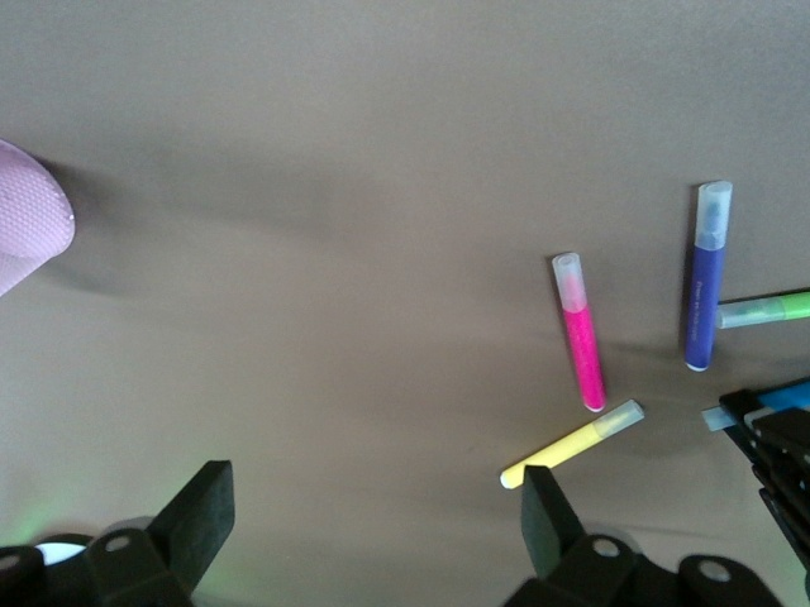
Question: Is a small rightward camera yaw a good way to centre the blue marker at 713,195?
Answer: yes

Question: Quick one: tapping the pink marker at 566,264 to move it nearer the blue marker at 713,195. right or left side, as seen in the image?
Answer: left

